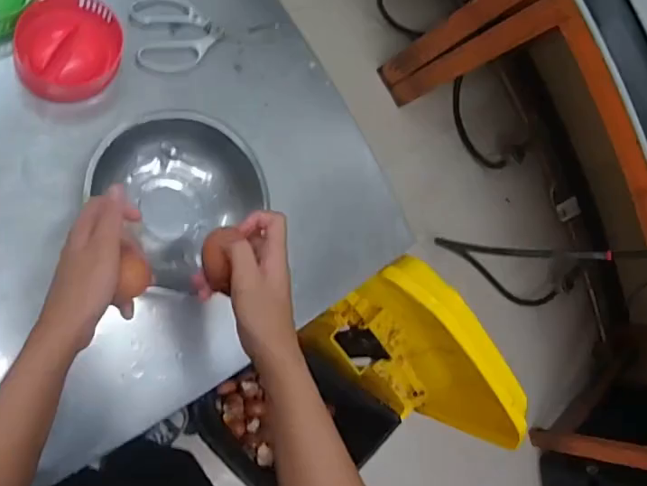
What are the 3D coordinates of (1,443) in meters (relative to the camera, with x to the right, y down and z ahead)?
(-0.217, 0.142, 0.323)

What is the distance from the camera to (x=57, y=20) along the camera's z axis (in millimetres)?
558

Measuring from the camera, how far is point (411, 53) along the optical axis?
5.432 ft

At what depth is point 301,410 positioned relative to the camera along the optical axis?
460 mm

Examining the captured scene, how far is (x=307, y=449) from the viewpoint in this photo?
1.474 ft

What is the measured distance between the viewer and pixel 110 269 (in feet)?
1.336

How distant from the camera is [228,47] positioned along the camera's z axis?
0.677m

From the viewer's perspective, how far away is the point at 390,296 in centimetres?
103.9

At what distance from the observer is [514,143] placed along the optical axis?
2028 mm

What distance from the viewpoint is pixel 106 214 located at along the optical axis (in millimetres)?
422
